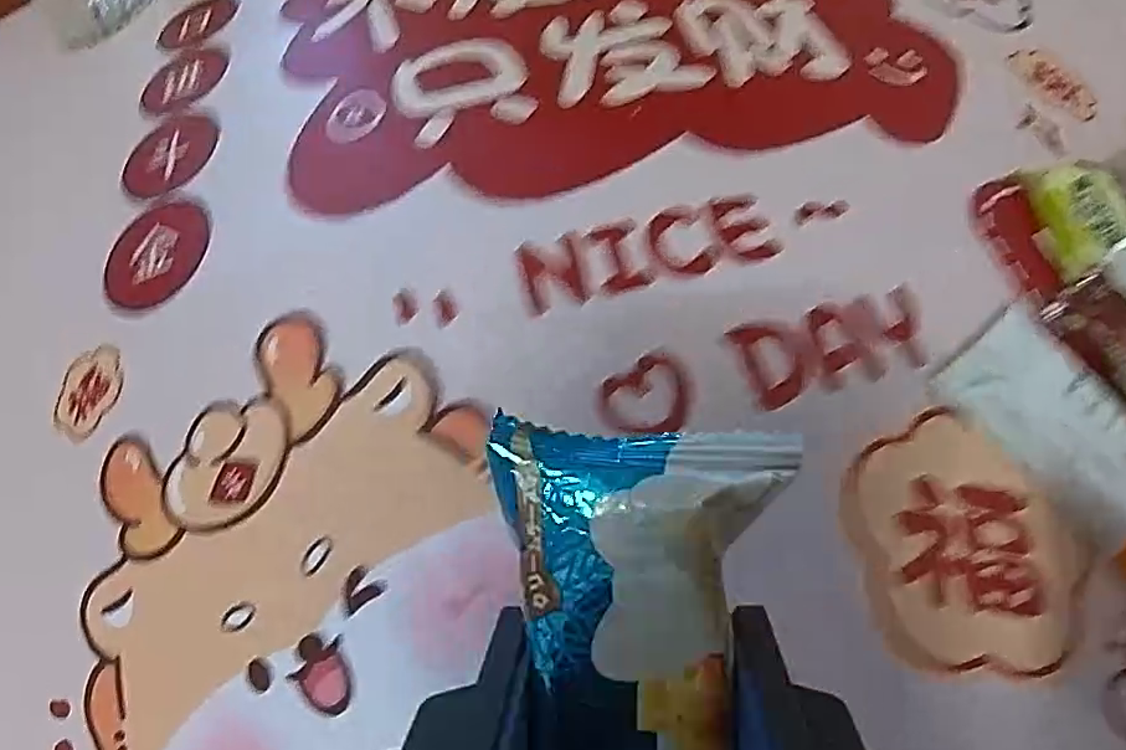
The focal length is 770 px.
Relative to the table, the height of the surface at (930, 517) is zero millimetres.
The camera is two hundred eight millimetres above the table.
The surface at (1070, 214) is fifteen millimetres above the table.
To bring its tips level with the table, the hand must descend seventy-five millimetres.
